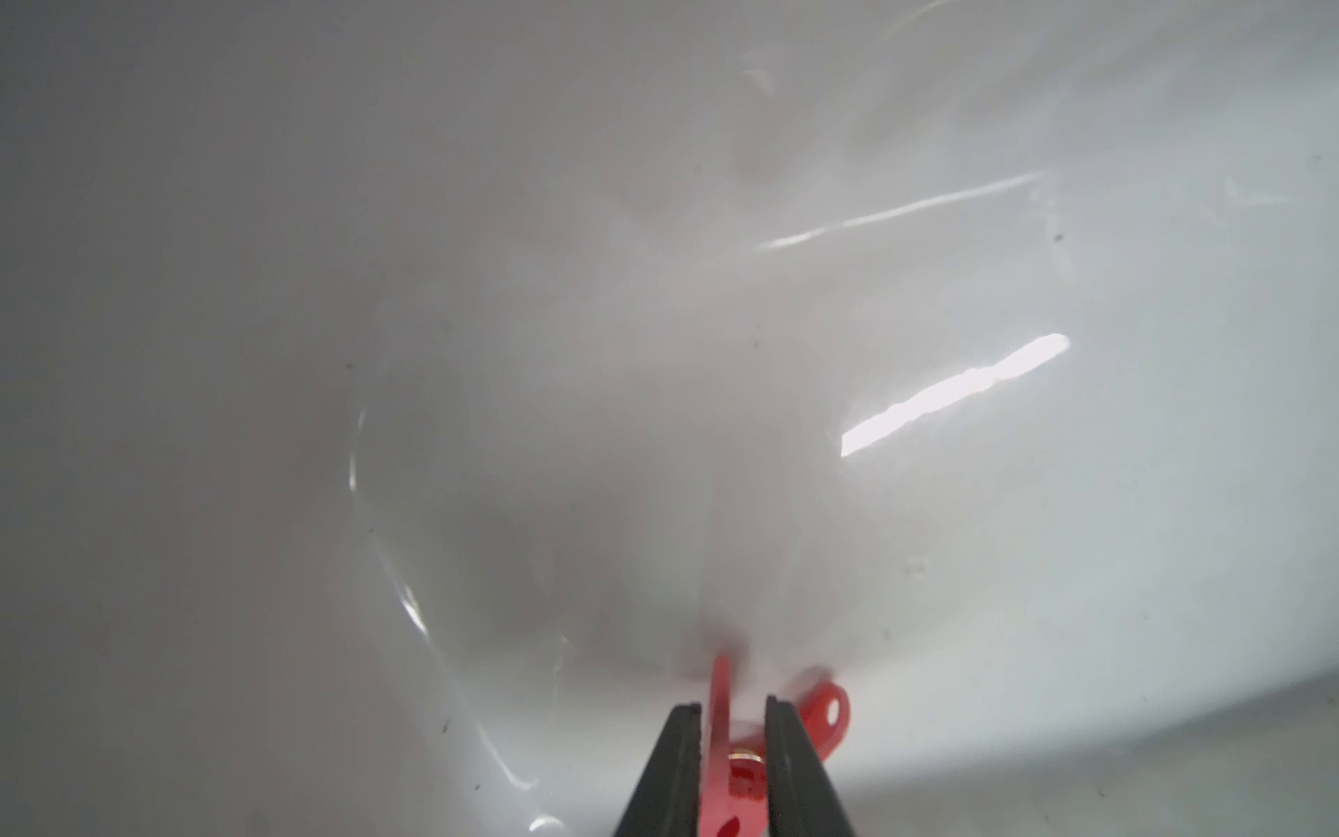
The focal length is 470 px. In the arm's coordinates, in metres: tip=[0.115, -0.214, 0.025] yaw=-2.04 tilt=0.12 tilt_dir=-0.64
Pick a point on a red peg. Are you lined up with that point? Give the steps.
Red peg: pixel (736, 794)
Spot straight below the gripper: (697, 653)
Error right in the picture ≈ 0.007 m
Error up in the picture ≈ -0.018 m
Picture right, in the arm's axes = (cos(yaw), sin(yaw)) = (cos(-2.04), sin(-2.04)) = (-0.452, -0.892)
Picture up, in the arm's axes = (-sin(yaw), cos(yaw)) = (0.892, -0.452)
Move = error right × picture right + error up × picture up = 0.007 × (-0.452, -0.892) + (-0.018) × (0.892, -0.452) = (-0.019, 0.002) m
New position = tip + move = (0.115, -0.214) + (-0.019, 0.002) = (0.096, -0.212) m
Distance to move = √((-0.019)² + 0.002²) = 0.019 m
Lined up (within 0.02 m)? 0.019 < 0.02, so yes
